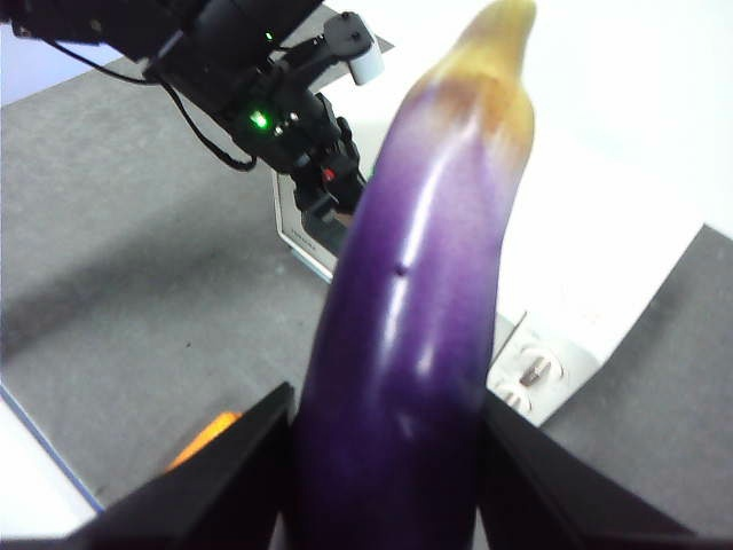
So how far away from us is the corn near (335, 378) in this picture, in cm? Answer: not found
